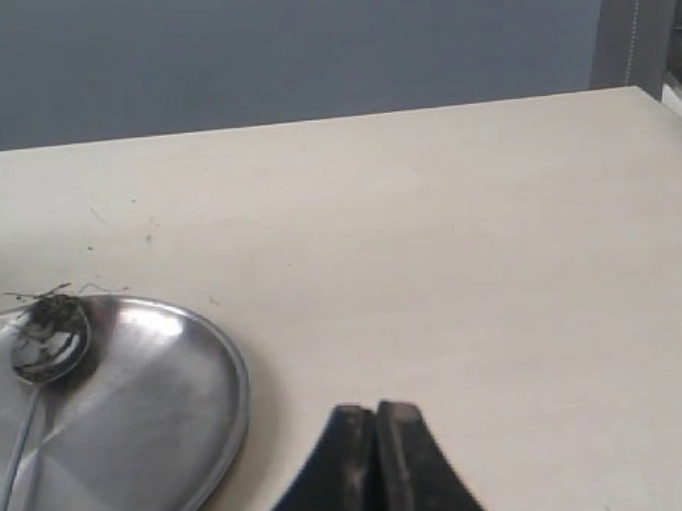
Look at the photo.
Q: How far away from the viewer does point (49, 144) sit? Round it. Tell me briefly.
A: Point (49, 144) lies at roughly 96 centimetres from the camera.
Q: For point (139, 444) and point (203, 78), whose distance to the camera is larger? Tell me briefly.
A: Of point (139, 444) and point (203, 78), the one sitting further away is point (203, 78).
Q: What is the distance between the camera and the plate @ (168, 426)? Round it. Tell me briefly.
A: The plate @ (168, 426) sits 37 centimetres from the camera.
